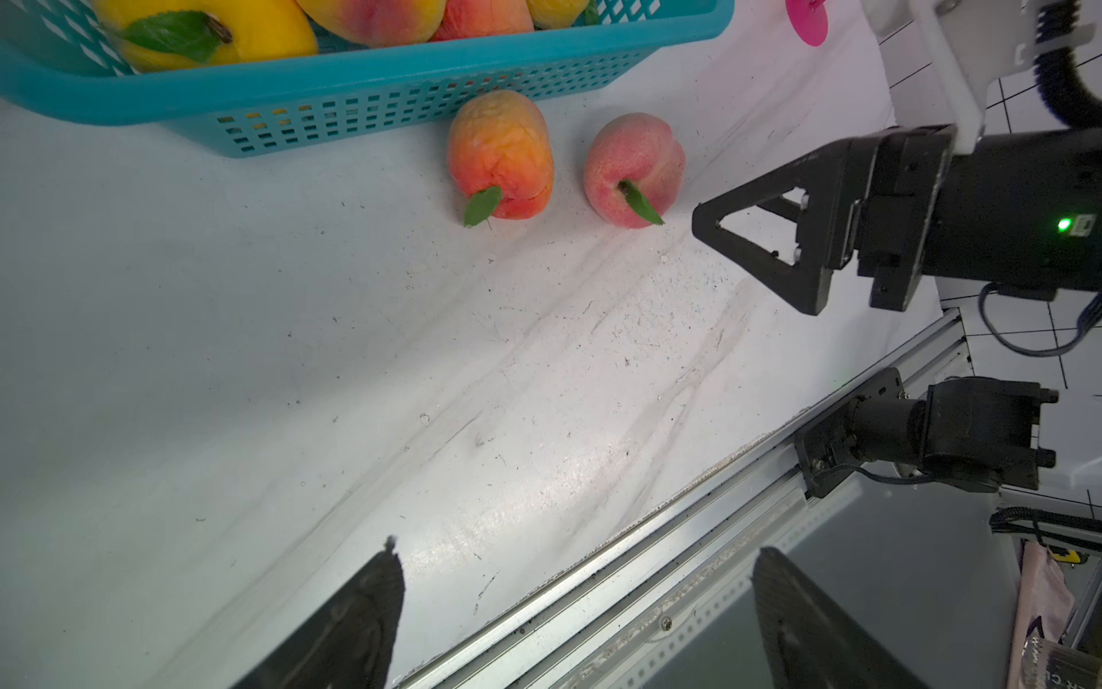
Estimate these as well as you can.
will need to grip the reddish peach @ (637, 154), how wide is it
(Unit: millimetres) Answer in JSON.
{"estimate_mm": 68}

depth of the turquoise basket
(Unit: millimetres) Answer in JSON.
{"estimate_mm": 143}

